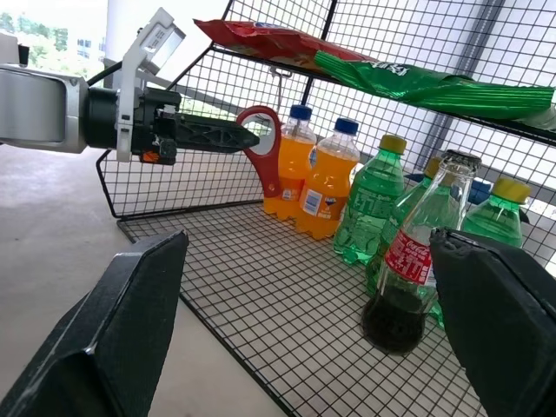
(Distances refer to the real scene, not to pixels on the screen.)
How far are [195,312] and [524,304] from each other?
9.88 inches

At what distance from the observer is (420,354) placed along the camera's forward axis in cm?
30.2

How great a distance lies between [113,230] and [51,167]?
185mm

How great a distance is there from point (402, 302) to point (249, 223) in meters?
0.224

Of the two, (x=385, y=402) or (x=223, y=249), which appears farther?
(x=223, y=249)

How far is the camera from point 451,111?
0.191 m

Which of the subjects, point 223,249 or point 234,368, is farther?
point 223,249

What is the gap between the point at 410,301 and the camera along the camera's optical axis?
0.273 metres

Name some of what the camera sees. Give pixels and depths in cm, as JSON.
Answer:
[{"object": "bottle", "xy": [416, 261], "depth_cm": 26.6}]

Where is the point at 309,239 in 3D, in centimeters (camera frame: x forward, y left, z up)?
(44.0, -4.6, -4.2)

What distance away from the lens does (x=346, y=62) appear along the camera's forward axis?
225 mm

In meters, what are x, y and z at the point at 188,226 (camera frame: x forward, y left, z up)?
(0.395, 0.099, -0.023)

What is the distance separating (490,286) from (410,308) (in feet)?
0.733

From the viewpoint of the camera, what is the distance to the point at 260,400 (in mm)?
221

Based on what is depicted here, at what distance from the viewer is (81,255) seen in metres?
0.307

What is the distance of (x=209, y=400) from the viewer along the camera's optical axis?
21.1 cm

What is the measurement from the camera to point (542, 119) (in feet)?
0.550
